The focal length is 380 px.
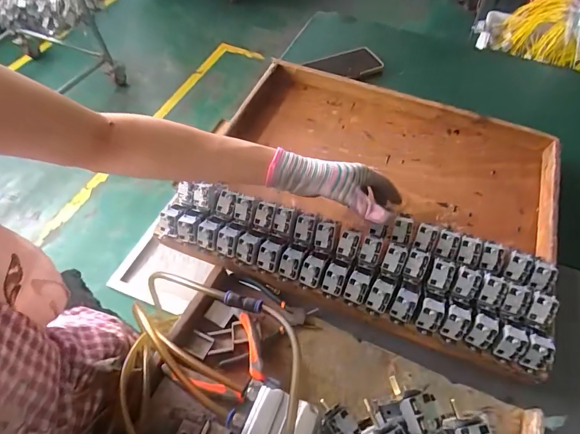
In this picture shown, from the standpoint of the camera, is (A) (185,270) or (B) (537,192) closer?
(B) (537,192)

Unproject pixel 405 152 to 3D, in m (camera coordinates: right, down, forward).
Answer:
(0.194, -0.108, 0.626)

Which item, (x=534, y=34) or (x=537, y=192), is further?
(x=534, y=34)

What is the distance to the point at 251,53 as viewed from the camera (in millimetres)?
2233

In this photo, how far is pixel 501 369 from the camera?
16.10 inches

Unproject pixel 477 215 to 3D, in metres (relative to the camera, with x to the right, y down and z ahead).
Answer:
(0.283, -0.003, 0.558)

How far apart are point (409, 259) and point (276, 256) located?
6.18 inches

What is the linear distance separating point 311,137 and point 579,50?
1.57 meters

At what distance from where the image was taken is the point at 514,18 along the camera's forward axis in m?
1.88

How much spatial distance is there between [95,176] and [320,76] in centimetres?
125.9

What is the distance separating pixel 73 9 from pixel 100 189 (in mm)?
825

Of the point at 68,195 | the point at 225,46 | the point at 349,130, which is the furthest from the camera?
the point at 225,46

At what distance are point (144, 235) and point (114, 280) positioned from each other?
8.63 inches

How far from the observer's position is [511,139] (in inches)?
24.69

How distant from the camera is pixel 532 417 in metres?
0.37

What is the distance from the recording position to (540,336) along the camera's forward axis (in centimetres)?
39.1

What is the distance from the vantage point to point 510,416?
1.231 ft

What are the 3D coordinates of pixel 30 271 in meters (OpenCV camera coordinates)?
(-0.222, 0.047, 0.330)

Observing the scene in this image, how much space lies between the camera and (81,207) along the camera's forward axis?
1563mm

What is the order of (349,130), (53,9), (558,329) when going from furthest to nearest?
(53,9) → (349,130) → (558,329)

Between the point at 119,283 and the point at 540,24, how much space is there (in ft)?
7.14

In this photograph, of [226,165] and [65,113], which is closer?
[65,113]

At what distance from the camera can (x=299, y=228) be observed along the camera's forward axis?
0.47m
